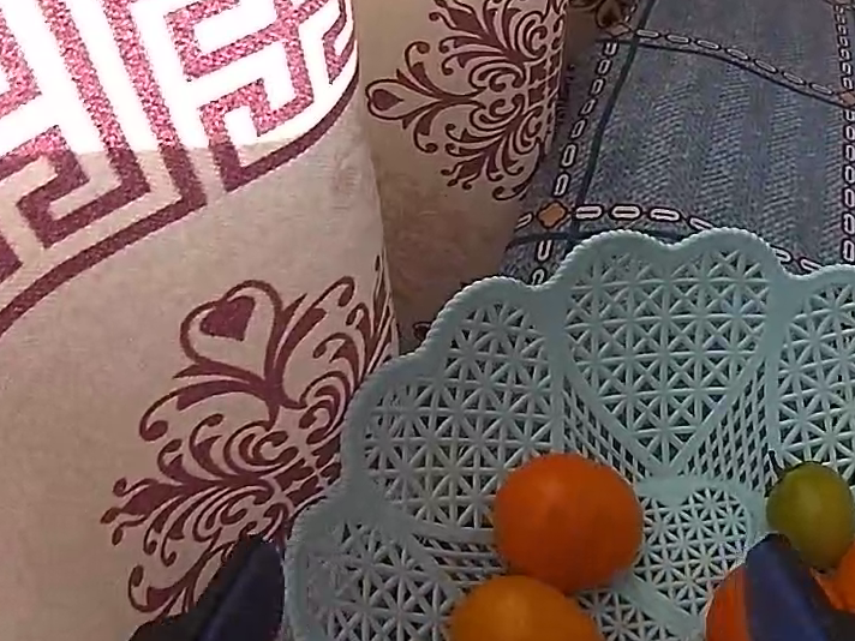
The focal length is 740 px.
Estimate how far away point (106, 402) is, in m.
0.119
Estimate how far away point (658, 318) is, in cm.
22.3
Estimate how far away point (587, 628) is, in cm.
17.9
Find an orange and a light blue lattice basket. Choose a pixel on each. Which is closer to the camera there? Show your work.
Orange: at (564, 509), depth ≈ 18.7 cm
Light blue lattice basket: at (685, 363), depth ≈ 22.9 cm
Comparison: 18.7 < 22.9
Answer: orange
